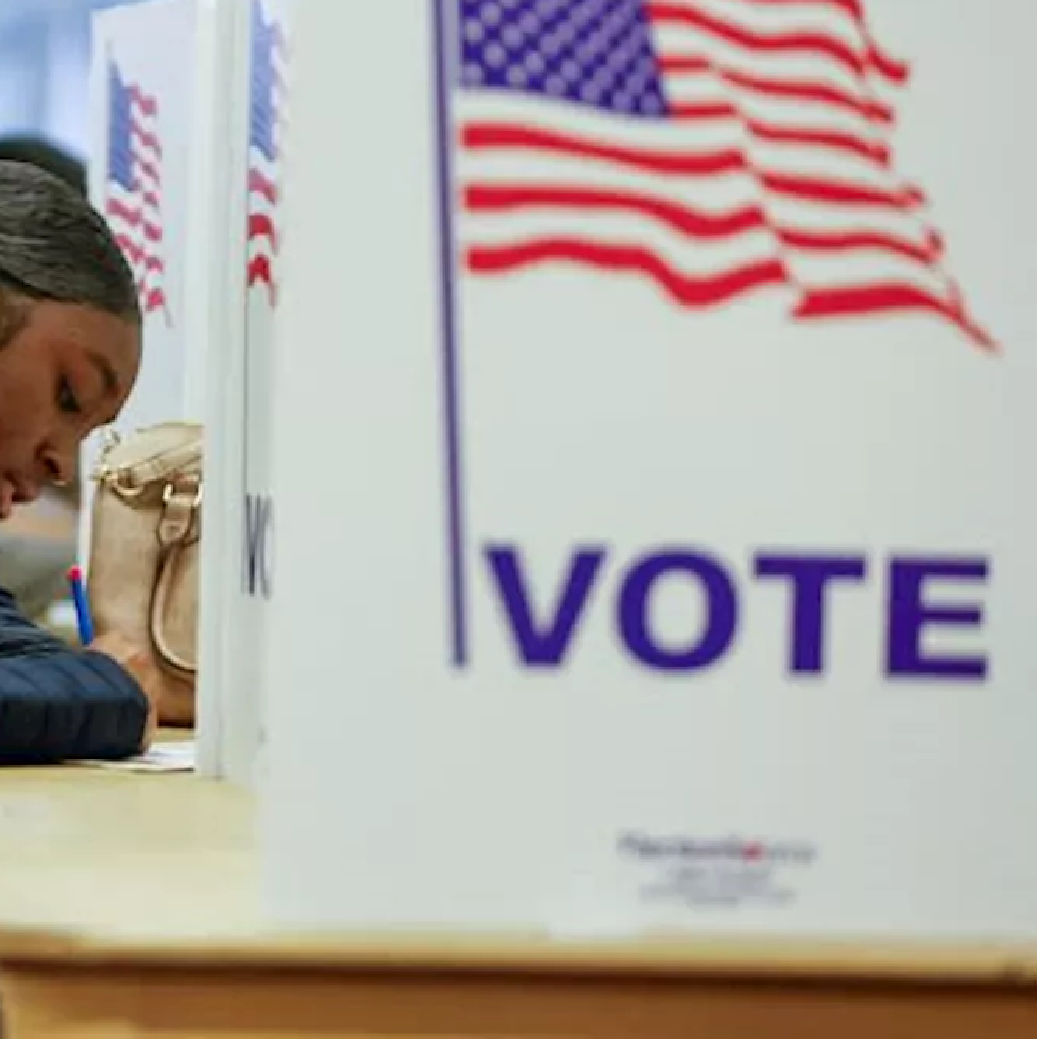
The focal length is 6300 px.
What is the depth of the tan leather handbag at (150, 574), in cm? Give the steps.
Edge pixels: (169, 421), (161, 724)
Real span across the view ≈ 25.3 cm
Span in pixels = √((169 - 161)² + (724 - 421)²) = 303 px
Distance = focal length × real span / span in pixels = 6300 × 25.3 / 303 = 526.0 cm
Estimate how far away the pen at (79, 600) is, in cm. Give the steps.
Edge pixels: (73, 565), (88, 644)
Real span across the view ≈ 7.0 cm
Span in pixels = √((88 - 73)² + (644 - 565)²) = 80 px
Distance = focal length × real span / span in pixels = 6300 × 7.0 / 80 = 551.2 cm
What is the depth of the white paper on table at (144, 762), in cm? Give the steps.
Edge pixels: (81, 761), (195, 761)
Real span across the view ≈ 8.3 cm
Span in pixels = 195 - 81 = 114 px
Distance = focal length × real span / span in pixels = 6300 × 8.3 / 114 = 458.7 cm
